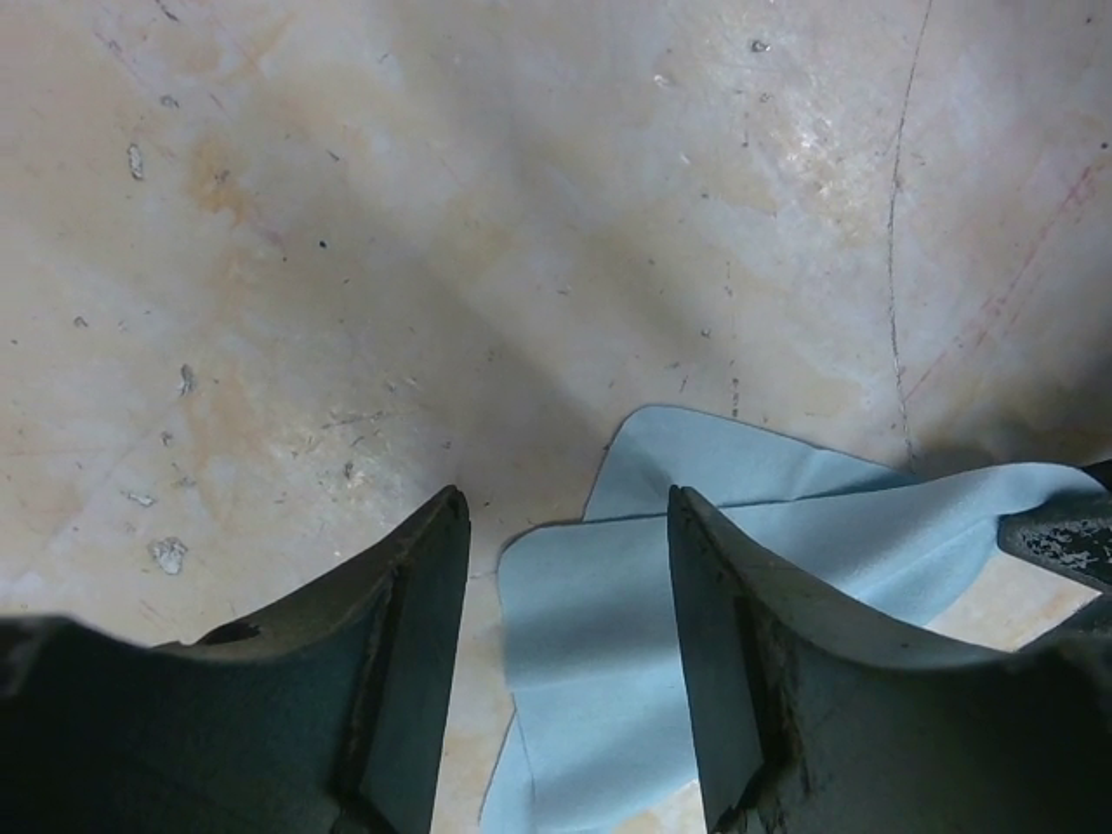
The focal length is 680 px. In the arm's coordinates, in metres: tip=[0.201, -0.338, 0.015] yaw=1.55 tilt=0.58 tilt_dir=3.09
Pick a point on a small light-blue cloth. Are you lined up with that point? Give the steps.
Small light-blue cloth: at (596, 747)
Spot straight below the gripper: (568, 497)
Gap right in the picture: about 0.007 m
Gap up in the picture: about -0.074 m
Picture right, in the arm's axes = (cos(yaw), sin(yaw)) = (cos(1.55), sin(1.55)) = (0.021, 1.000)
Picture up, in the arm's axes = (-sin(yaw), cos(yaw)) = (-1.000, 0.021)
Move = gap right * picture right + gap up * picture up = 0.007 * (0.021, 1.000) + (-0.074) * (-1.000, 0.021) = (0.074, 0.005) m
New position = tip + move = (0.201, -0.338) + (0.074, 0.005) = (0.275, -0.333) m
Length of the move = sqrt(0.074^2 + 0.005^2) = 0.074 m
Lined up (within 0.02 m)? 0.074 >= 0.02, so no
